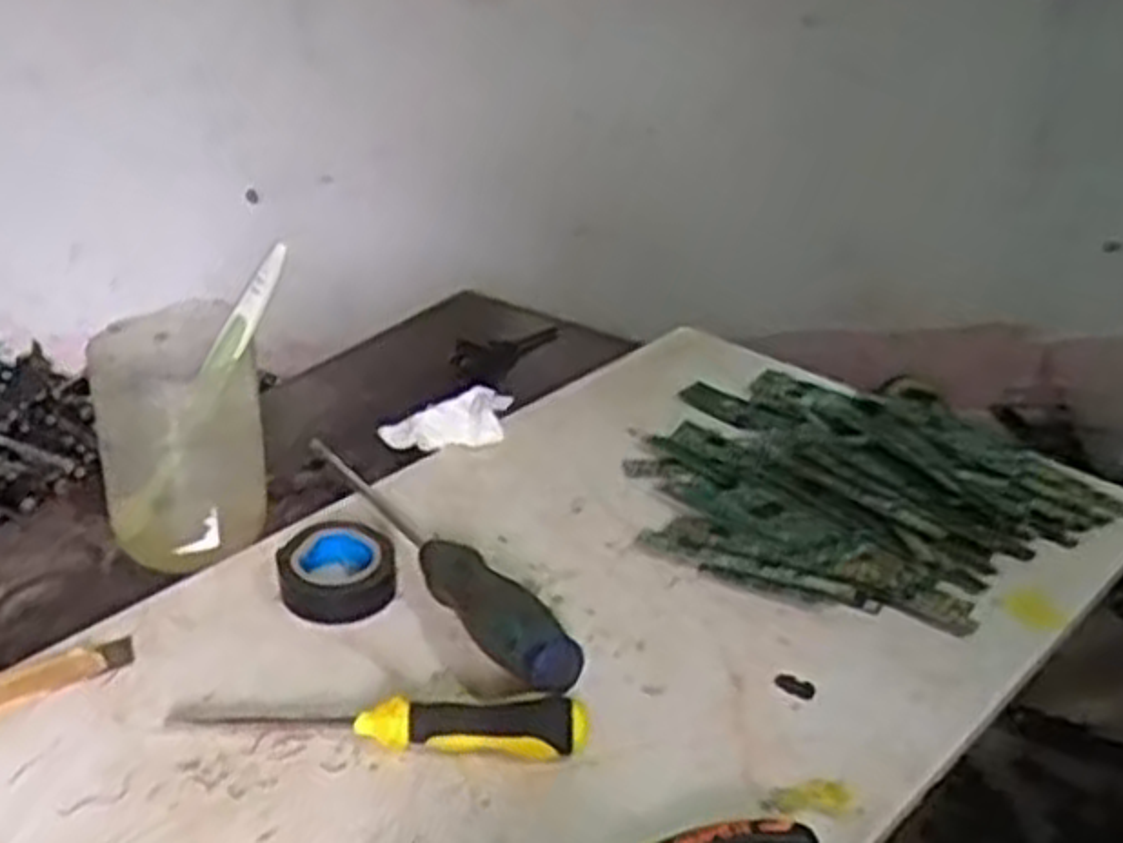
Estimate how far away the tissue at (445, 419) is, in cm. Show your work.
Edge pixels: (389, 447), (512, 396)
Physical size across the view ≈ 7.3 cm
Apparent size = √((512 - 389)² + (447 - 396)²) = 133 px
Focal length ≈ 1260 px
Depth = focal length · physical size / apparent size = 1260 · 7.3 / 133 = 69.2 cm
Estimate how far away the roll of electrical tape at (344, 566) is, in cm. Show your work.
Edge pixels: (277, 572), (396, 572)
Physical size across the view ≈ 5.4 cm
Apparent size = 396 - 277 = 119 px
Depth = focal length · physical size / apparent size = 1260 · 5.4 / 119 = 57.2 cm
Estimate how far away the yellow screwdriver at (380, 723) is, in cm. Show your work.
Edge pixels: (167, 721), (589, 721)
Physical size across the view ≈ 16.3 cm
Apparent size = 589 - 167 = 422 px
Depth = focal length · physical size / apparent size = 1260 · 16.3 / 422 = 48.7 cm
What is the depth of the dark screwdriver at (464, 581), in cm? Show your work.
Edge pixels: (314, 439), (568, 691)
Physical size across the view ≈ 16.5 cm
Apparent size = √((568 - 314)² + (691 - 439)²) = 358 px
Depth = focal length · physical size / apparent size = 1260 · 16.5 / 358 = 58.1 cm
